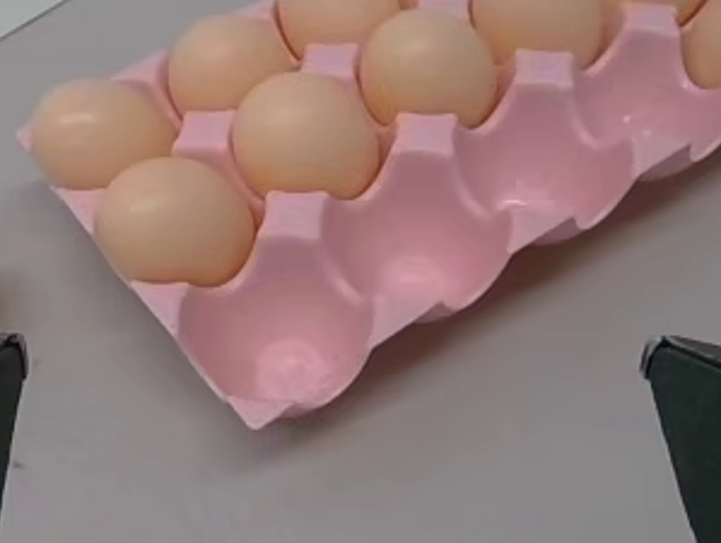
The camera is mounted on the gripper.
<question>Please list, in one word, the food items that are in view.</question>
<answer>Eggs</answer>
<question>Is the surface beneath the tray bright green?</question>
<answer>No, the surface beneath the tray is grey rather than bright green.</answer>
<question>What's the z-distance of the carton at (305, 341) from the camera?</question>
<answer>The z-distance from the camera to the carton at (305, 341) is 0.251 metres.</answer>
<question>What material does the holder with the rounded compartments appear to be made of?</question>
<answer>It appears to be made of moulded plastic.</answer>
